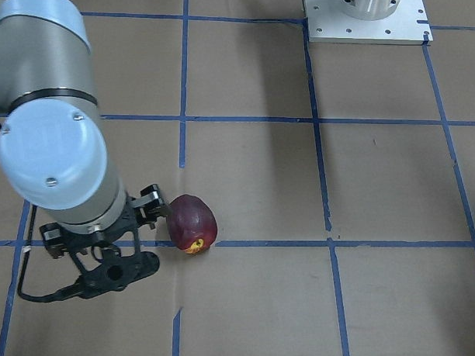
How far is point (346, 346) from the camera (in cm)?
79.1
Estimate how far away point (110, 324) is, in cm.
78.7
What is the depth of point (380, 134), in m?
0.977
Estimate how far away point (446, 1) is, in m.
1.153
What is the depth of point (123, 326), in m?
0.788
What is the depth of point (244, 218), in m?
0.878
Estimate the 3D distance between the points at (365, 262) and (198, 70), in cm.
46.3
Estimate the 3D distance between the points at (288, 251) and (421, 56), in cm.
50.5
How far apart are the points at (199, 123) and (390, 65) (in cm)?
39.7
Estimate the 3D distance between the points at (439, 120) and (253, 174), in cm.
36.7
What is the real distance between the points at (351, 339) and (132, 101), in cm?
54.7
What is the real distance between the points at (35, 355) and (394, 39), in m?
0.862
